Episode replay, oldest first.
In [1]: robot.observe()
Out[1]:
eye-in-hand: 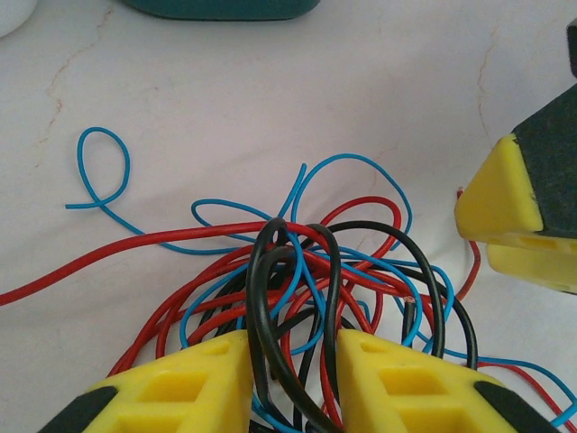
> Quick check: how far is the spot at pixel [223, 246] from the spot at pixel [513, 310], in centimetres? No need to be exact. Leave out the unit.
17
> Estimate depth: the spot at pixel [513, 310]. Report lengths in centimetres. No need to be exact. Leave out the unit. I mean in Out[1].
21
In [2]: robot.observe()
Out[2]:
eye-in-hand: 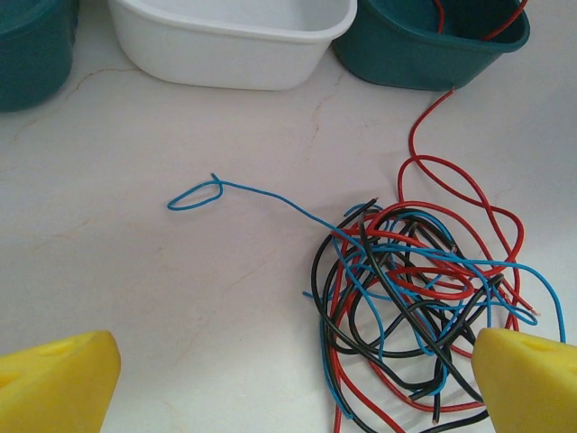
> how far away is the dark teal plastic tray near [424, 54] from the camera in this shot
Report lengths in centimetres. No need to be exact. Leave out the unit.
26
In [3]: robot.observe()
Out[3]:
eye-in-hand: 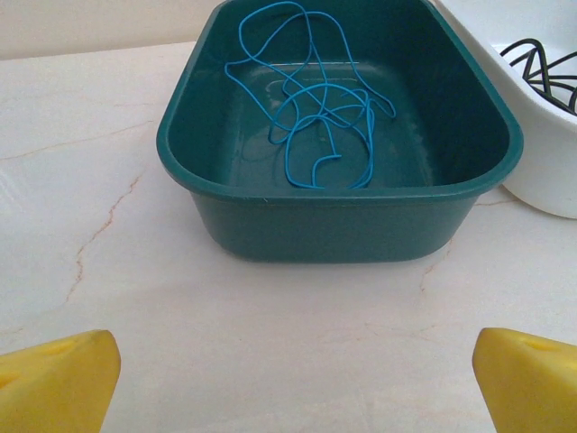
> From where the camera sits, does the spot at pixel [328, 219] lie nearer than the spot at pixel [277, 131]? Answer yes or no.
yes
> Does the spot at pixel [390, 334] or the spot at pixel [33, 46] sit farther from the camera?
spot at pixel [33, 46]
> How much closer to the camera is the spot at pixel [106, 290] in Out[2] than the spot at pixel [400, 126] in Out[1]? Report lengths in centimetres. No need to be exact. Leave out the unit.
5
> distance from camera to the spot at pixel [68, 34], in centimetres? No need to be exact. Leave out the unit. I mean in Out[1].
17
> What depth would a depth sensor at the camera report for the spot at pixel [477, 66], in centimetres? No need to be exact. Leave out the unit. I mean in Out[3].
19
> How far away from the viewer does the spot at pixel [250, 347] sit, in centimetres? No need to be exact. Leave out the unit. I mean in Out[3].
16
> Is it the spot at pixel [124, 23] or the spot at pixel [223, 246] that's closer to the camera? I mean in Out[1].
spot at pixel [223, 246]
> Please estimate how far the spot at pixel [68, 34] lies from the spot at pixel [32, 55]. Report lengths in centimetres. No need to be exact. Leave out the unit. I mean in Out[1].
2
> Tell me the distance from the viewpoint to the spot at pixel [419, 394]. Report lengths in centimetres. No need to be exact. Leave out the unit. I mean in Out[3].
14
